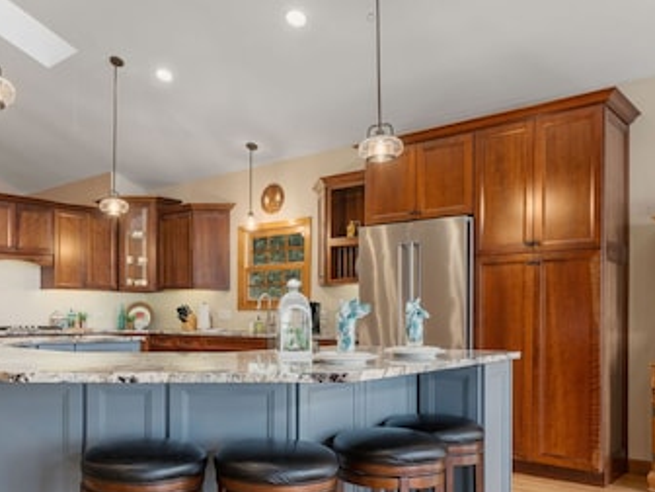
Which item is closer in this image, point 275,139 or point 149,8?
point 149,8

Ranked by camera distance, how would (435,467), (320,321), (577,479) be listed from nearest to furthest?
(435,467) < (577,479) < (320,321)

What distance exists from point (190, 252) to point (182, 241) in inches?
8.2

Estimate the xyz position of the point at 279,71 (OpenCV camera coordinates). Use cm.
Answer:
(-40, -137, 507)

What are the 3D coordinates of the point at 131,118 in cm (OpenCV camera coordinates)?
(-197, -126, 611)

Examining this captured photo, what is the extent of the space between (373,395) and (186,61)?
3421 millimetres

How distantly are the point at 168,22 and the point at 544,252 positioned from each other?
318 cm

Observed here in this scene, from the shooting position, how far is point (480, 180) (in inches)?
188

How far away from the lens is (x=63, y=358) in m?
2.49

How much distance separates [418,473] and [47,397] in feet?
4.78

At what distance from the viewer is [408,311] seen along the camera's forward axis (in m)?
3.16

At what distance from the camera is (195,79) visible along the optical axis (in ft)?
17.5

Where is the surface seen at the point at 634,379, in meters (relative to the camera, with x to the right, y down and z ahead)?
(2.16, 0.97, 4.60)

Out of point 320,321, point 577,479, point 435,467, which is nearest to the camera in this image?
point 435,467

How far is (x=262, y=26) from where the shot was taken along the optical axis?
455 centimetres

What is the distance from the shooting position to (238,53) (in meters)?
4.89

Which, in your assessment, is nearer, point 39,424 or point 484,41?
point 39,424

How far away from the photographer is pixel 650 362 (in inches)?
180

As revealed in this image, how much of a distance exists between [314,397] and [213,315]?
15.5 ft

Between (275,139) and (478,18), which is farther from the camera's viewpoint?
(275,139)

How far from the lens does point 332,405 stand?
2.59 metres

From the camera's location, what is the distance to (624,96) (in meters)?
4.64

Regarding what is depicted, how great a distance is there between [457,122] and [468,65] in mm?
641
